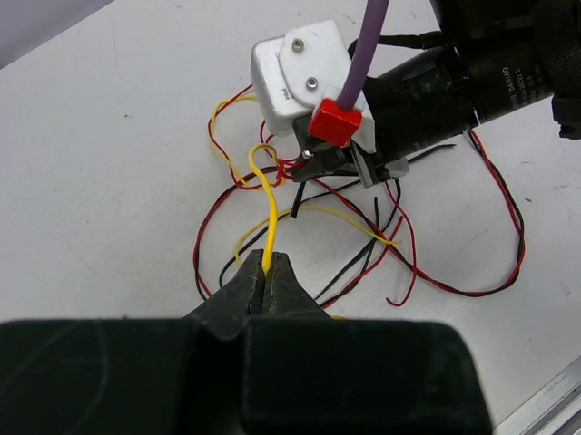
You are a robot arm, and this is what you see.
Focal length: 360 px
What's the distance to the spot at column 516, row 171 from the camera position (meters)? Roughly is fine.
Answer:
Roughly 0.41 meters.
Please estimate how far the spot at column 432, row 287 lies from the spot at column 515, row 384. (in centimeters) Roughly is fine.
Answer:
Roughly 12 centimeters.
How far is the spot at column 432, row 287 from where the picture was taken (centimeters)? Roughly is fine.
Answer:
Roughly 39 centimeters.
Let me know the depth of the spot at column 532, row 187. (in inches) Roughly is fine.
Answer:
Roughly 16 inches.
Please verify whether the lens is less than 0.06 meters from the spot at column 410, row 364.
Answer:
Yes.
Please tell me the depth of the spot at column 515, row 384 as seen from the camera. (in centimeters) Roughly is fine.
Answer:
Roughly 36 centimeters.
